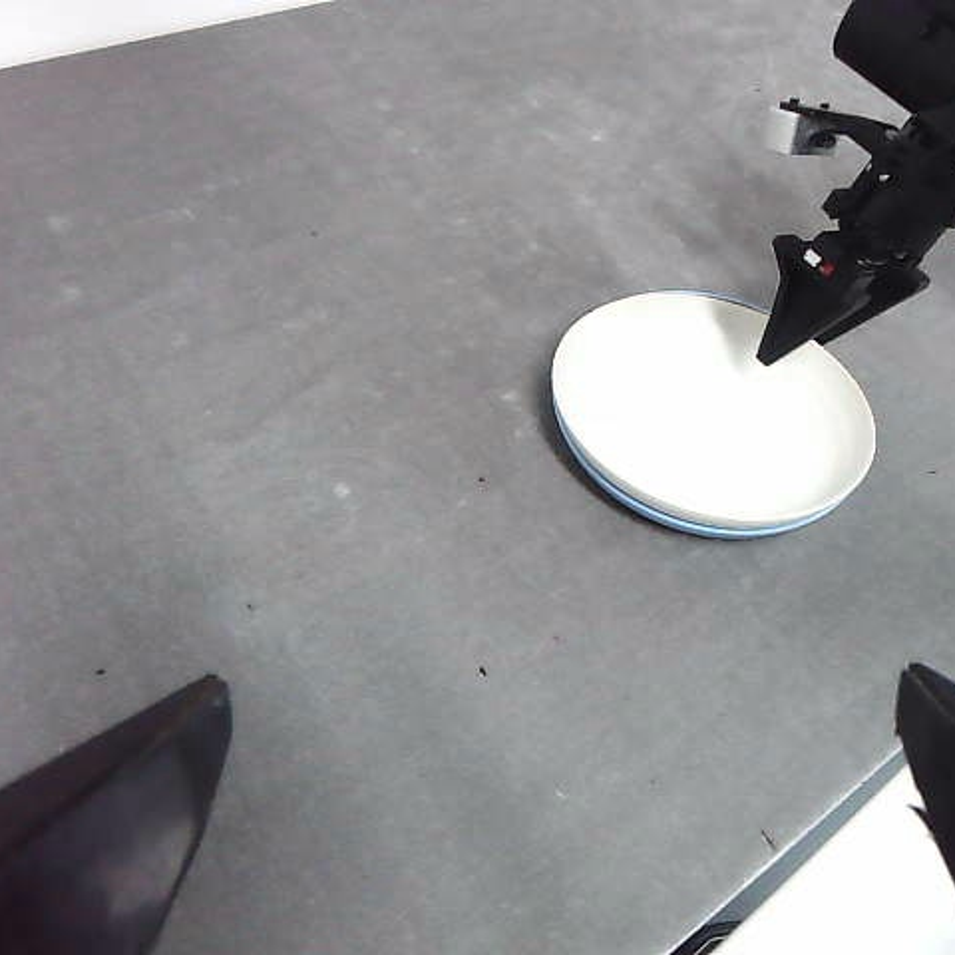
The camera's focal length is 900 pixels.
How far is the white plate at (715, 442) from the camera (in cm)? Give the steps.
Physical span ~ 19.9 cm
Edge pixels: (564, 336), (847, 494)
Apparent span = sqrt((847 - 564)**2 + (494 - 336)**2) = 324 px
Depth = focal length * physical span / apparent span = 900 * 19.9 / 324 = 55.3 cm
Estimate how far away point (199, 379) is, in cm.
54.7
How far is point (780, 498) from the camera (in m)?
0.541
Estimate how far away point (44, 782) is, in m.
0.092
